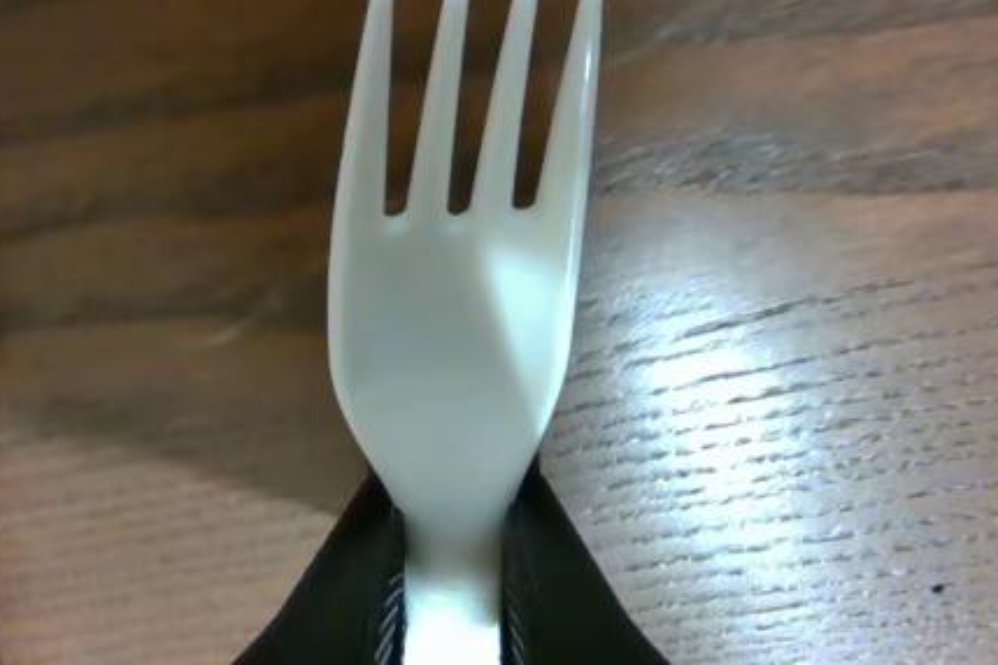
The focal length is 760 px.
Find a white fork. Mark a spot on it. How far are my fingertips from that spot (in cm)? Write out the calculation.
Where the fingertips would meet: pixel (427, 514), depth ≈ 9.5 cm
White fork: pixel (447, 282), depth ≈ 8.2 cm
Forward = object depth - fingertip depth = 8.2 - 9.5 = -1.3 cm
Right of the fingertips ≈ 0.2 cm
Down from the fingertips ≈ -3.0 cm
Total distance = √(forward² + right² + down²) = √((-1.3)² + 0.2² + (-3.0)²) = 3.3 cm
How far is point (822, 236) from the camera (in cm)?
8.1
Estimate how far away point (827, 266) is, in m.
0.083
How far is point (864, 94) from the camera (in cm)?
7.4
